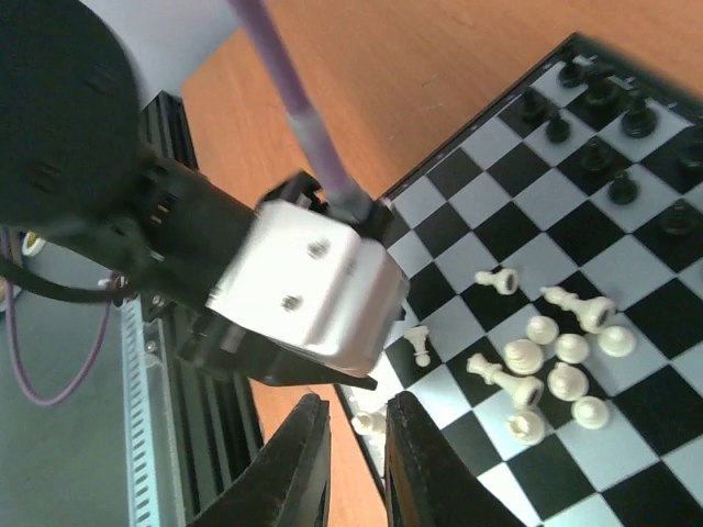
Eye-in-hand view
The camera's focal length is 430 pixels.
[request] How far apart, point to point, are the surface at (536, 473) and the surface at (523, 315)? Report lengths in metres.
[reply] 0.084 m.
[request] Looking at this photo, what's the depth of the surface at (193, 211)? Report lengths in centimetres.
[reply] 18.1 cm.
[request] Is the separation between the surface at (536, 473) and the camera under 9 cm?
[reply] No.
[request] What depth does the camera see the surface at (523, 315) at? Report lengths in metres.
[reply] 0.251 m.
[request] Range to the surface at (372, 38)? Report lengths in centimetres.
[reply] 44.0 cm.
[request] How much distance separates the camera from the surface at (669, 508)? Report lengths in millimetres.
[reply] 190 mm.
